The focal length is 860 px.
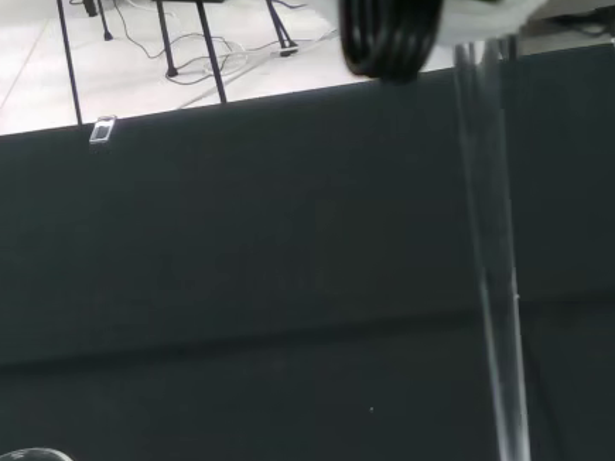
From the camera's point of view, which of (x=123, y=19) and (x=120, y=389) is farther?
(x=123, y=19)

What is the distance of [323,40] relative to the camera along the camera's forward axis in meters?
2.609

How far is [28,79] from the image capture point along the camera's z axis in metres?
2.697

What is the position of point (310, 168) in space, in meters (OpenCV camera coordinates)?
(0.002, -0.053, 0.742)

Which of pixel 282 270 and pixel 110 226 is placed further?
pixel 110 226

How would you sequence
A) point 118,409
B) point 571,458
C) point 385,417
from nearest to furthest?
1. point 571,458
2. point 385,417
3. point 118,409

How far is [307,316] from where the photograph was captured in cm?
59.6

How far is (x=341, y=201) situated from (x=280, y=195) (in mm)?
54

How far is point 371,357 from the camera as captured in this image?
1.819ft

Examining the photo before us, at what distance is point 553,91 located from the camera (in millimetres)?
776

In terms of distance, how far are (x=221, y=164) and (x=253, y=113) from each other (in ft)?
0.287

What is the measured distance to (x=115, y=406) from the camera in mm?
558

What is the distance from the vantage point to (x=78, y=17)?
9.873 ft

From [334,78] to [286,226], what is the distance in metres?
1.786

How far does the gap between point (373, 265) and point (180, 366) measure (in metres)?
0.158

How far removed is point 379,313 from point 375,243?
7.6 cm

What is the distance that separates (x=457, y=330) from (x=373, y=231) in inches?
4.98

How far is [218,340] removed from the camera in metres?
0.591

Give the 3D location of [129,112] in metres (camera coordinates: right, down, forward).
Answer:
(-0.492, -0.326, 2.417)

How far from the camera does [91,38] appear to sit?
2864 millimetres

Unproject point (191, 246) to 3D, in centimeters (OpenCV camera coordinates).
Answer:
(-9.1, 1.3, 68.1)

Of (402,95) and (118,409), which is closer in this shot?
(118,409)

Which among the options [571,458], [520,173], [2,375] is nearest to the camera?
[571,458]
